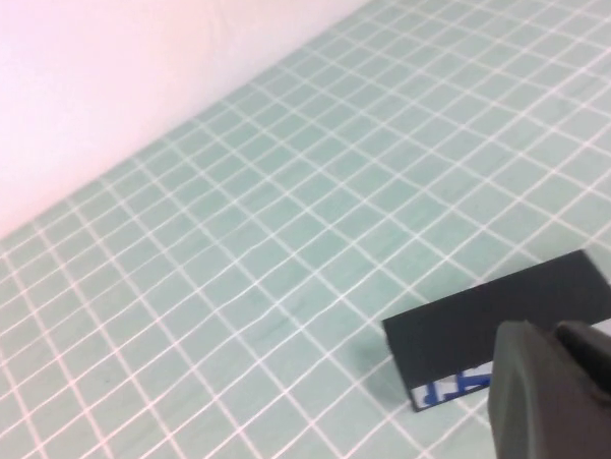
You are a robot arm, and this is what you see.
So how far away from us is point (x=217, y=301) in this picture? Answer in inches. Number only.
23.6
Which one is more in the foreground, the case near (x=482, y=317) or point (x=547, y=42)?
case near (x=482, y=317)
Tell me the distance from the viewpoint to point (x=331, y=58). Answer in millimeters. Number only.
819
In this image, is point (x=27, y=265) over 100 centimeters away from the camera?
no
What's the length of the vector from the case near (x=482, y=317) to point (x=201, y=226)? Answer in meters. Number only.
0.338
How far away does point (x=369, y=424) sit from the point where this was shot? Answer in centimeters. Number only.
47.5
